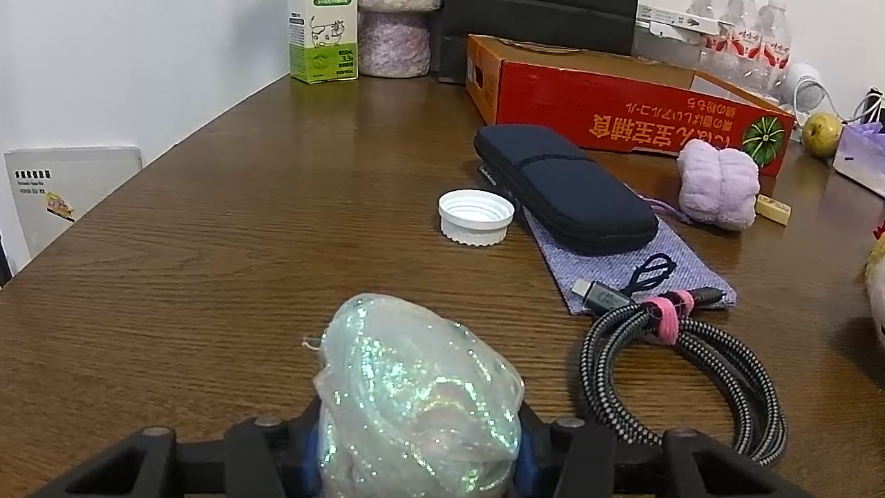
For the white cap near (471, 217), the width is 0.04 metres.
The camera's distance to the navy case near (540, 170) comes out to 0.29 metres.
